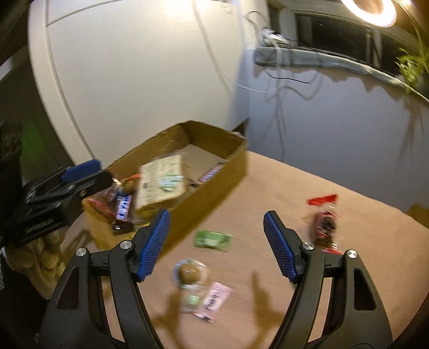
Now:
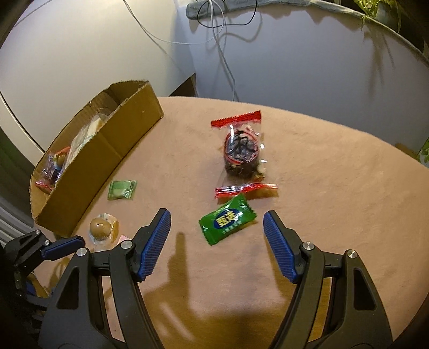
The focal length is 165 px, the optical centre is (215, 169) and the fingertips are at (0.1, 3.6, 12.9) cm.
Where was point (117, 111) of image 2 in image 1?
[224, 166]
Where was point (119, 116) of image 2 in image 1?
[223, 171]
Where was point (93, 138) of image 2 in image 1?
[198, 187]
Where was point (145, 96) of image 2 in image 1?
[244, 155]
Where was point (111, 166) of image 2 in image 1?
[197, 214]
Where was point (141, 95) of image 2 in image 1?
[242, 154]
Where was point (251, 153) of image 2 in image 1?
[332, 229]
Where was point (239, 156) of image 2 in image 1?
[325, 231]
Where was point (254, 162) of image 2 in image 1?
[332, 235]
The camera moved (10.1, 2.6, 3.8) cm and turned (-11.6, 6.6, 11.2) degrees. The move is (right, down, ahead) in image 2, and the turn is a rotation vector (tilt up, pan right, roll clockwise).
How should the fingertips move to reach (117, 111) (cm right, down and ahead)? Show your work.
Match in image 1: (224, 166)
Lens distortion: too large to triangulate
Depth by eye ≈ 16.8 cm
Right of the camera ≈ -12.0 cm
Down from the camera ≈ -7.1 cm
Offset = (right, down, depth) − fingertips = (-12.0, -7.1, 16.8) − (0.1, 3.6, 12.9) = (-12.1, -10.7, 3.9) cm
Between the fingers? no
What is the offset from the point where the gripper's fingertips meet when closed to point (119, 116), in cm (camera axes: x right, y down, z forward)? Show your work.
Match in image 1: (223, 171)
Lens distortion: too large to triangulate
Depth by eye ≈ 17.3 cm
Right of the camera ≈ -12.0 cm
Down from the camera ≈ -6.6 cm
Offset = (right, down, depth) − fingertips = (-12.0, -6.6, 17.3) − (0.1, 3.6, 12.9) = (-12.1, -10.2, 4.4) cm
Between the fingers? no
